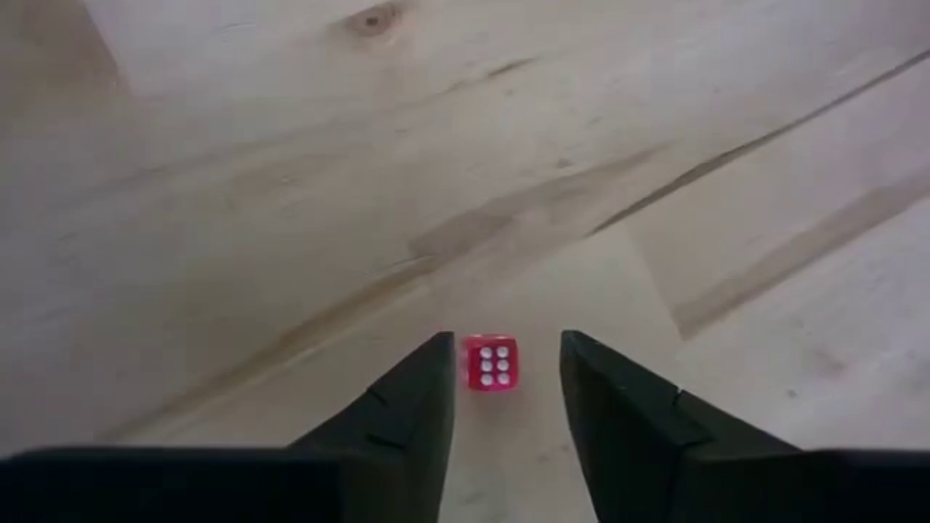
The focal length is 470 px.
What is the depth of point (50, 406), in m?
0.119
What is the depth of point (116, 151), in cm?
12.2
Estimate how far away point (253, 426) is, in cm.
12.7
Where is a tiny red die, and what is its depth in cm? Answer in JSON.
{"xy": [491, 353], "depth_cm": 13.0}
